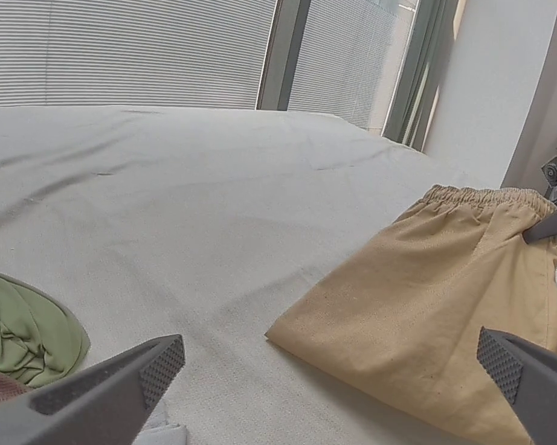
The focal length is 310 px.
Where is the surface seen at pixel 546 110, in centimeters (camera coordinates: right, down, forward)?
(191.3, -76.9, 164.6)

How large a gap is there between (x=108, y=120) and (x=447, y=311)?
94.9 centimetres

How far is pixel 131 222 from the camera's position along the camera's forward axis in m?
0.432

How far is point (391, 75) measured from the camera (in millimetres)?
1892

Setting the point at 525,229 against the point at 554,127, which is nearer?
the point at 525,229

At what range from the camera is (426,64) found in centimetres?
173.9

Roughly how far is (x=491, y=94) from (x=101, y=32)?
2.122 m

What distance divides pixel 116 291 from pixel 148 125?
66.7cm

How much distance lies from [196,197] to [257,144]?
0.403 metres

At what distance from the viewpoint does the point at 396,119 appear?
1.934 m

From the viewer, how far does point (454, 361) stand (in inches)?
7.56

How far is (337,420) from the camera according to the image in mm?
243

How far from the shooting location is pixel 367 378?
230 millimetres

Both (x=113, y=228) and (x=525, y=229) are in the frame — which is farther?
(x=113, y=228)

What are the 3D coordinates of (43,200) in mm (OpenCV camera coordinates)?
(-355, -23, 420)

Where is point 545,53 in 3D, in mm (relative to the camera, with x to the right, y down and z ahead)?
(1555, -970, 1256)

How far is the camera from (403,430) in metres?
0.234

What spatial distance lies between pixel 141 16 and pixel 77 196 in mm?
931

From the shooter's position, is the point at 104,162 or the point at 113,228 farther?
the point at 104,162

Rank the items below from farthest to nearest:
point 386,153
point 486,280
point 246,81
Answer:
point 246,81 → point 386,153 → point 486,280

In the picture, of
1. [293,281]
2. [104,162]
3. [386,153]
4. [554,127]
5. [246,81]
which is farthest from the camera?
[554,127]

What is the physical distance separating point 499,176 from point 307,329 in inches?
78.87

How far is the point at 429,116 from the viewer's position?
6.368 feet
